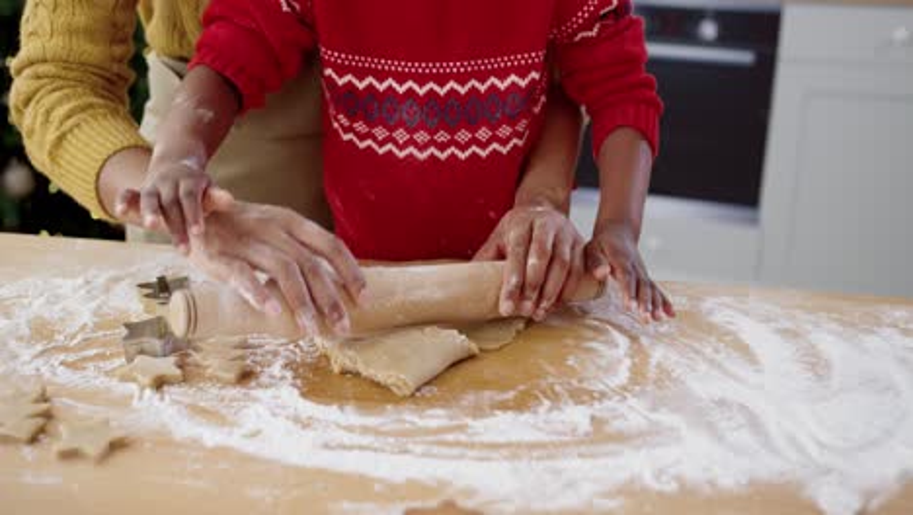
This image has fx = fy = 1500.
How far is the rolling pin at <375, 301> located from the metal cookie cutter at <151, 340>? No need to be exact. 0.2 m
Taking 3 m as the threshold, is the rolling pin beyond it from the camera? Nope
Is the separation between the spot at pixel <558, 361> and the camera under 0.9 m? Nope
